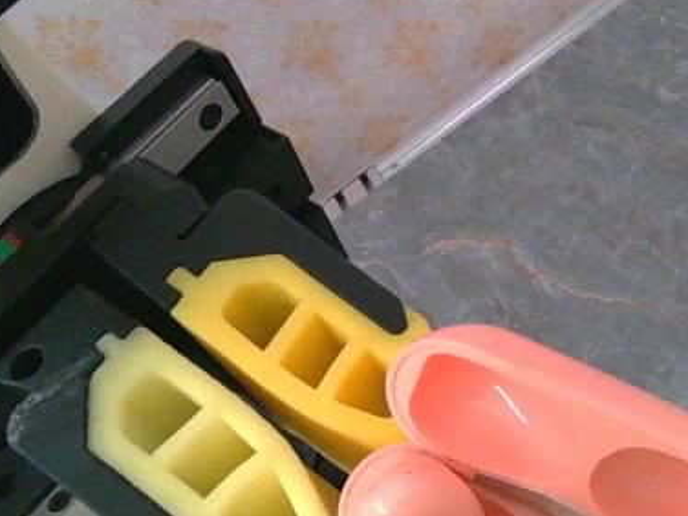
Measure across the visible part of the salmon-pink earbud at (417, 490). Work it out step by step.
Physical span ≈ 1.9 cm
Edge pixels: (341, 500), (467, 484)
Span in the image = √((467 − 341)² + (500 − 484)²) = 127 px
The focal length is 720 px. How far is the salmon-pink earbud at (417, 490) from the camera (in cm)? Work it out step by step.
Depth = focal length × physical span / span in the image = 720 × 1.9 / 127 = 10.8 cm
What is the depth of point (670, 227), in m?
0.485
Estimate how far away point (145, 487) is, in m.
0.107
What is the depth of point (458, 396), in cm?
10.4
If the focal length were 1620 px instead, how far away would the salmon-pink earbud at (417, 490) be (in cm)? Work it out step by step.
Depth = focal length × physical span / span in the image = 1620 × 1.9 / 127 = 24.2 cm
